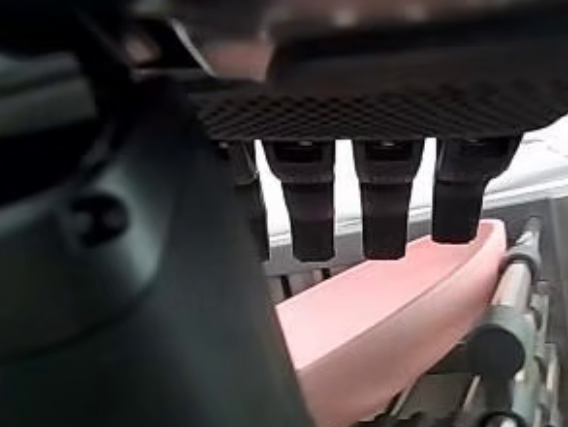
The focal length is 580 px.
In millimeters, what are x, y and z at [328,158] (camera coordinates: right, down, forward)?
(10, -12, 129)

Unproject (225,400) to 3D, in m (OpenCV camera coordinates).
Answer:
(-0.005, 0.017, 0.053)

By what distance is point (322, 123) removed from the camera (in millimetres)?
78

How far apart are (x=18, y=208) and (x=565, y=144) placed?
41.3 centimetres

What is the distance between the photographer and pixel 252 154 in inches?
4.71

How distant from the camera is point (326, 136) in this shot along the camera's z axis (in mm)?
84

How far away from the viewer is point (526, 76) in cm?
6.1

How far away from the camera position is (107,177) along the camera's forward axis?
5.0 cm

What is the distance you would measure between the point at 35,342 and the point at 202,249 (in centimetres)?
1.6

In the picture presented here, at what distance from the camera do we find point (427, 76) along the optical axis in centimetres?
6.2

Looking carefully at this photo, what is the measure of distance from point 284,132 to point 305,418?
0.039 meters

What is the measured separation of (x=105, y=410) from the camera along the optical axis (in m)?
0.049

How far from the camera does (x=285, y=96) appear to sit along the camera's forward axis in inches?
2.70

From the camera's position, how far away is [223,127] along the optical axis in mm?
79

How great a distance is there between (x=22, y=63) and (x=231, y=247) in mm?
23

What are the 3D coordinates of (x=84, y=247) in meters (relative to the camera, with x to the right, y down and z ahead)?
(-0.016, 0.003, 0.048)
